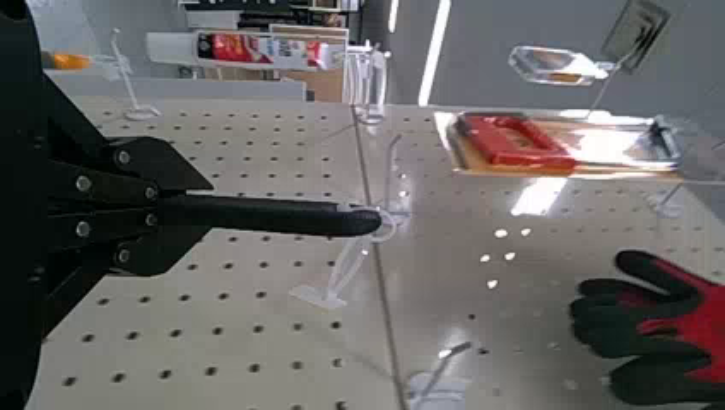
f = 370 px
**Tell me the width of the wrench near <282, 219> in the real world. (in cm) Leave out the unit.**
1.0

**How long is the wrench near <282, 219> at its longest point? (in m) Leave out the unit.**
0.070

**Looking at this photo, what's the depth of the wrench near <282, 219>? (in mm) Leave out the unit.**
112

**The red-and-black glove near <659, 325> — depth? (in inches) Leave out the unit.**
8.5

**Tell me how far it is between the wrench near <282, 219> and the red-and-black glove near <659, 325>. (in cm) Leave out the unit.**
23.3

